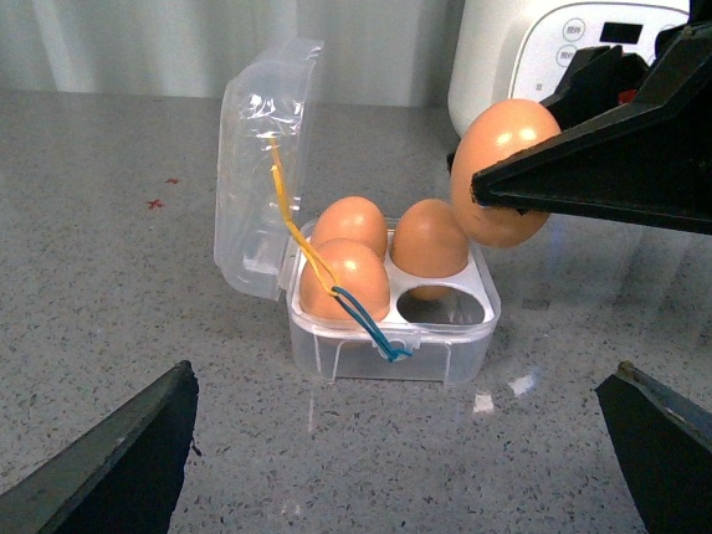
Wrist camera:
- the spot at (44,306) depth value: 27cm
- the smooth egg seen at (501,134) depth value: 17cm
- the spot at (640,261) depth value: 35cm
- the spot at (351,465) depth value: 20cm
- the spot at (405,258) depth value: 26cm
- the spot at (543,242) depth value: 37cm
